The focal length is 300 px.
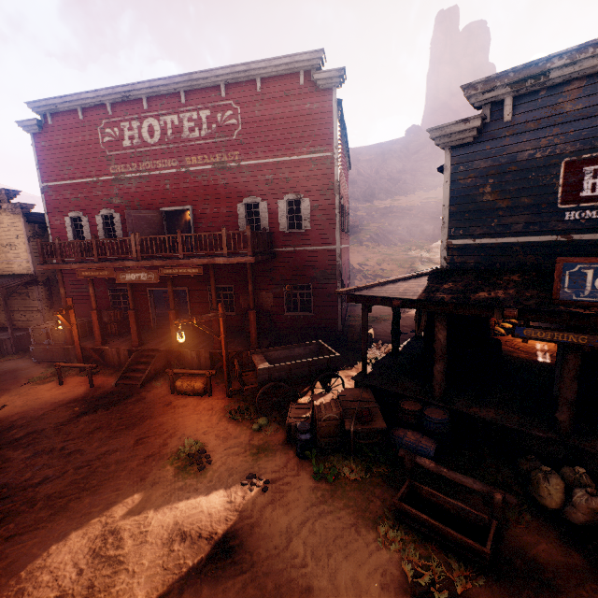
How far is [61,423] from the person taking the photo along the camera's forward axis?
9.39m

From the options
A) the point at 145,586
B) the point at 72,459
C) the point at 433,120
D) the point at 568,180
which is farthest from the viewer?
the point at 433,120

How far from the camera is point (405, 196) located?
188 ft

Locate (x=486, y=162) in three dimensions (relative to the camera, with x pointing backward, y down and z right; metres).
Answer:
(-7.78, -3.56, 4.88)

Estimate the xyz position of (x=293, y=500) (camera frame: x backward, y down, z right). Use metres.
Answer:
(-6.17, 4.16, -0.11)

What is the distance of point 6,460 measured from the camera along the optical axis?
7812 mm

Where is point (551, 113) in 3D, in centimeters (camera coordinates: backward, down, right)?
(-682, -423, 576)

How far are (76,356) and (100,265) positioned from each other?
16.4 ft

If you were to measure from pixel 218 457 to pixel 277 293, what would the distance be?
8.35 meters

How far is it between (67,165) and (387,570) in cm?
2078

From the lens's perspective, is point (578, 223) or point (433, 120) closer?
point (578, 223)

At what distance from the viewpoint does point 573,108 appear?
21.6ft

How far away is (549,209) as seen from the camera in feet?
23.3

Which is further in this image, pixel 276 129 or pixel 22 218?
pixel 22 218

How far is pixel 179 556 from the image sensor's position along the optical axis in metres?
5.14

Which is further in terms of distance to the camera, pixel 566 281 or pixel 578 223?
pixel 578 223

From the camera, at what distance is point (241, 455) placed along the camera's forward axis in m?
7.55

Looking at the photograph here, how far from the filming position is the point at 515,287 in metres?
6.78

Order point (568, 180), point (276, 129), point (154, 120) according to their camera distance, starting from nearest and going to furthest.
point (568, 180) → point (276, 129) → point (154, 120)

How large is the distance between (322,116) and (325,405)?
38.6 ft

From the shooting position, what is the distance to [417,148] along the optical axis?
66625 mm

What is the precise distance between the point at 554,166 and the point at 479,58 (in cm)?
9101

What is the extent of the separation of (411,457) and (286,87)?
566 inches
